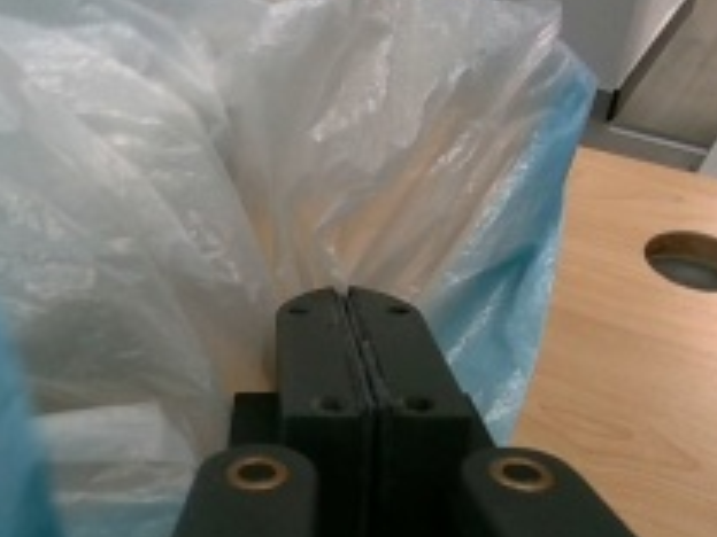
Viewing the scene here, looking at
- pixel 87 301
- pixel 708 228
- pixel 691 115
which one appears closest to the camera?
pixel 87 301

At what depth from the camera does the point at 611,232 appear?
0.41m

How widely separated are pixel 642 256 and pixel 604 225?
1.18 inches

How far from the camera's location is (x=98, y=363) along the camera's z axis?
10.7 cm

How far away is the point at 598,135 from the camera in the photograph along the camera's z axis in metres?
1.73

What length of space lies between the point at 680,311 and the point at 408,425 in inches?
12.65

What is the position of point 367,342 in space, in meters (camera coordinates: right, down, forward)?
(0.001, 0.009, 0.095)

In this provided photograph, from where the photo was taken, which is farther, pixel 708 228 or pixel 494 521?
pixel 708 228

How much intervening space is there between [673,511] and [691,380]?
0.07 metres

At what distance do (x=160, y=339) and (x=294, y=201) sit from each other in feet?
0.12

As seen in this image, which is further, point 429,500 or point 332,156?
point 332,156

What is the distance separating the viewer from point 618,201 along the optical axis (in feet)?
1.43

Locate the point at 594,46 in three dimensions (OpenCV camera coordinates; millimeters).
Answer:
(516, -490, 1752)

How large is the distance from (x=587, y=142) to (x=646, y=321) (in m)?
1.43

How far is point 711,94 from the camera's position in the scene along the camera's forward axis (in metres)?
1.89

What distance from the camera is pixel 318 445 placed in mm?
78

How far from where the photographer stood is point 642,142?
171.8cm

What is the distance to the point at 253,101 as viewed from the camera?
133 mm

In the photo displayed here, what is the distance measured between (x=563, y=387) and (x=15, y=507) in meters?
0.27

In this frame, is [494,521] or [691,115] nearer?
[494,521]

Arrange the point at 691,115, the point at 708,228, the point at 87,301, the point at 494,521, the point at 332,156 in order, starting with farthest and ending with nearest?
the point at 691,115 → the point at 708,228 → the point at 332,156 → the point at 87,301 → the point at 494,521

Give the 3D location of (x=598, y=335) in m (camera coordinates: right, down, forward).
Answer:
(0.107, 0.031, 0.352)

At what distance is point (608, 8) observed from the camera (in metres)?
1.70
